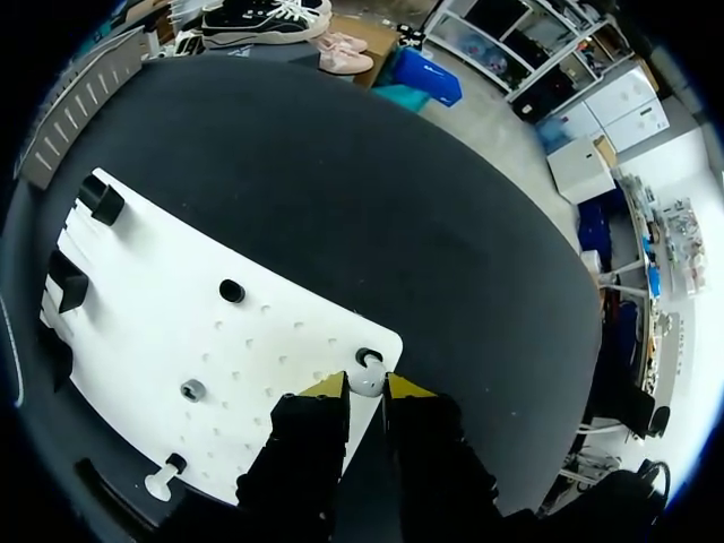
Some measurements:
Question: What depth would a depth sensor at the camera report for pixel (428, 230), in inches? Digits only.
Answer: 6.5

Question: What depth would a depth sensor at the camera report for pixel (333, 327), in inches? Digits only.
Answer: 5.0

Question: What depth would a depth sensor at the camera report for pixel (184, 423), in inches? Digits only.
Answer: 3.6

Question: What depth would a depth sensor at the camera report for pixel (291, 365), in inches? Digits only.
Answer: 4.6

